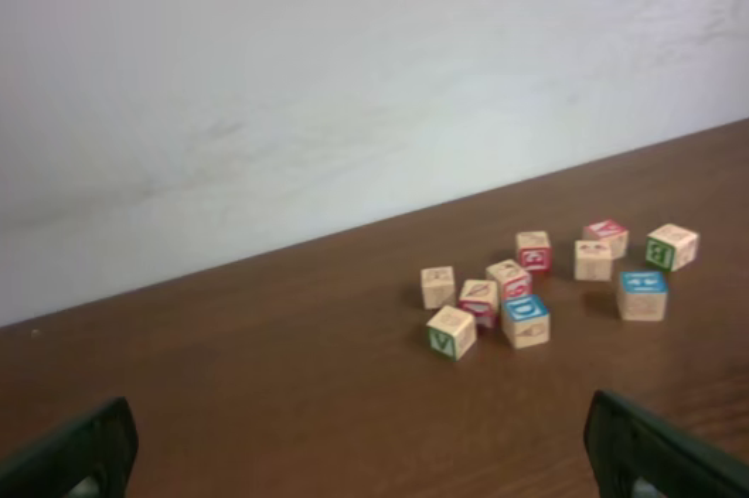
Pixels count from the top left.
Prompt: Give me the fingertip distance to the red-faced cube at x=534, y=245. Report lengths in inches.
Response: Approx. 16.1 inches

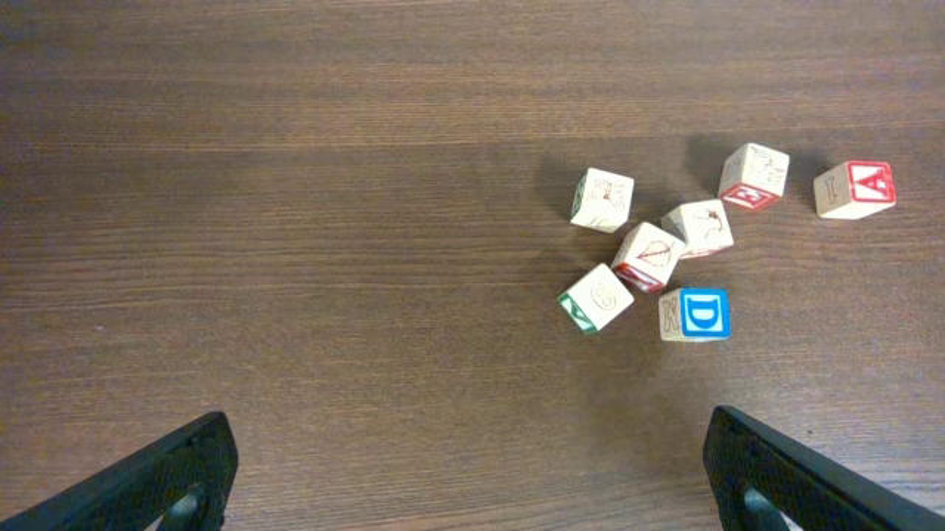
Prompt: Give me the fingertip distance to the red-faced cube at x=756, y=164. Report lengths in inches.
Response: Approx. 12.1 inches

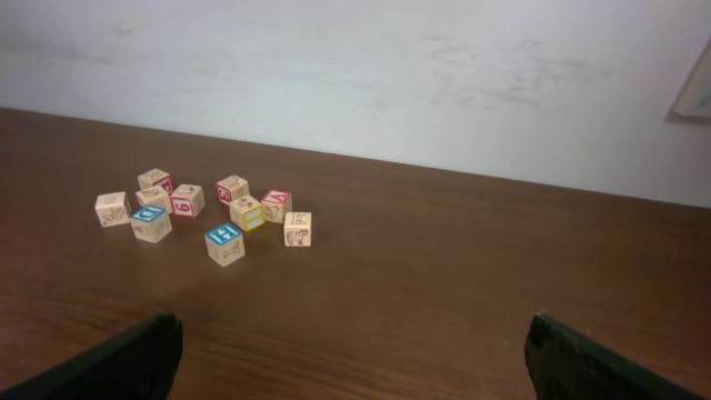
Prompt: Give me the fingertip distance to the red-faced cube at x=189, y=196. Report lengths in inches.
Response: Approx. 16.5 inches

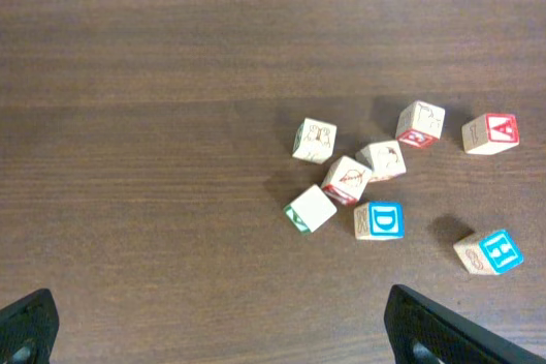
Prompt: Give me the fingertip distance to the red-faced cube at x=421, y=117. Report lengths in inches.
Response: Approx. 12.1 inches

